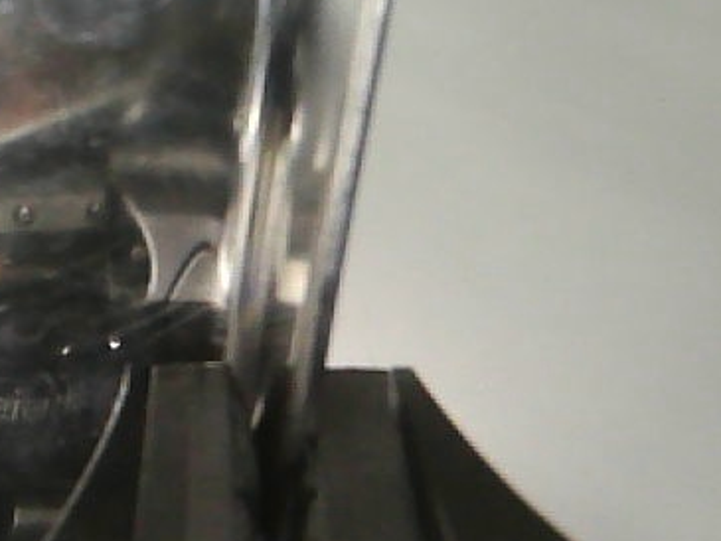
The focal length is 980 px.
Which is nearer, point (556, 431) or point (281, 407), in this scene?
point (281, 407)

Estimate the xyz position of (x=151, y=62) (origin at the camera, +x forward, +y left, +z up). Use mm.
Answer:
(147, 32, 32)

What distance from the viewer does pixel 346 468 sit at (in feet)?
0.34

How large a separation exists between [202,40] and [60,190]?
3.2 cm

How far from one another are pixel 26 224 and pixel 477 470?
83 mm

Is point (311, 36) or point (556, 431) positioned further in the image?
point (556, 431)

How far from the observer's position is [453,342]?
108.6cm

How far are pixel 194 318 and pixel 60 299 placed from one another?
0.02m

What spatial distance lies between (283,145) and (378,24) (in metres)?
0.02

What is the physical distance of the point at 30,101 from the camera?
0.15 m

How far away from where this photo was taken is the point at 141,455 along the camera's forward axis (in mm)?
104

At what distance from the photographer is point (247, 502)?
0.10 m

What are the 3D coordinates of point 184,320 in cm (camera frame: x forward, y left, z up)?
(15.1, 2.7, -0.8)

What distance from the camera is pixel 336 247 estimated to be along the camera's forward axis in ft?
0.41

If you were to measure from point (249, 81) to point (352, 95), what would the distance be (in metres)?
0.02

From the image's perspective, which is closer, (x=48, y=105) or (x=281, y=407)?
(x=281, y=407)

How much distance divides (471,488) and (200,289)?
66 millimetres

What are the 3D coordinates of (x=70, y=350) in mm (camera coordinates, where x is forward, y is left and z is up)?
(154, 46, -13)

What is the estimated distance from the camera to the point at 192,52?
0.484 feet

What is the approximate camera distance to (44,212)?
14.8cm

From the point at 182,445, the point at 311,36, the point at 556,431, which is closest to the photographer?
the point at 182,445

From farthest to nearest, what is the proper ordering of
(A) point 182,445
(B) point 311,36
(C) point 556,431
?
1. (C) point 556,431
2. (B) point 311,36
3. (A) point 182,445

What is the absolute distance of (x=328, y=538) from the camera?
0.10 m
